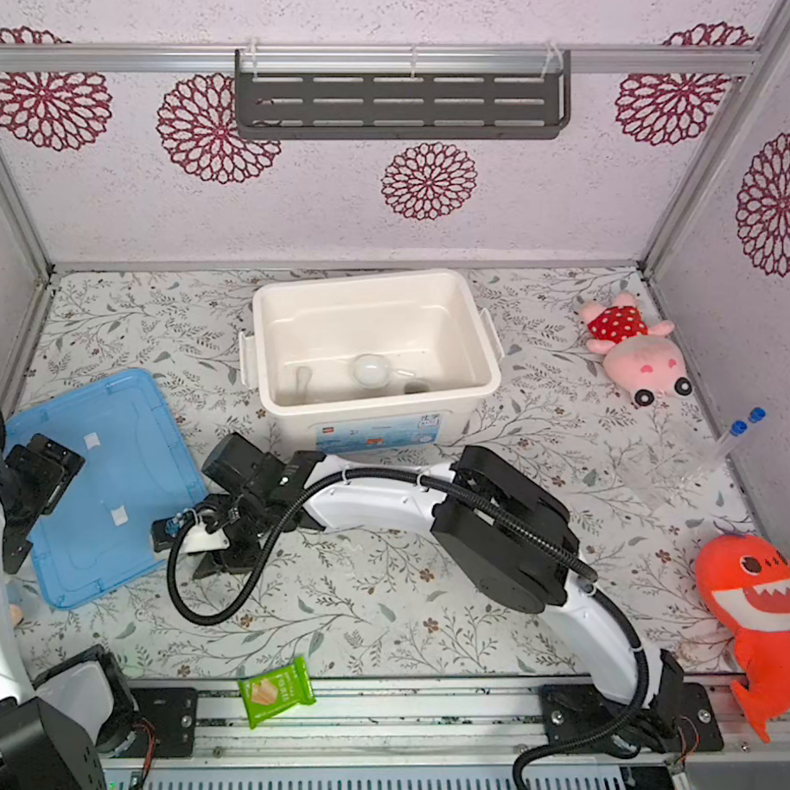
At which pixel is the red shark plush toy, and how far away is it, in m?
(747, 582), 0.774 m
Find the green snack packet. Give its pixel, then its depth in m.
(285, 687), 0.768 m
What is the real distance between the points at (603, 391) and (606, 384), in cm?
1.5
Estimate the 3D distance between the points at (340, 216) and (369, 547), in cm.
60.5
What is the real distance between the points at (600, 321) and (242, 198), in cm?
66.1
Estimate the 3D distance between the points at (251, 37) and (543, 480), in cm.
78.0
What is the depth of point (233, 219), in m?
1.20
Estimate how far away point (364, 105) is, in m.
0.96
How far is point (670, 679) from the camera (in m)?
0.66
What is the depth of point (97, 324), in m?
1.16
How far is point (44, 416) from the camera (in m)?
1.01
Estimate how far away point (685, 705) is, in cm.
76.0
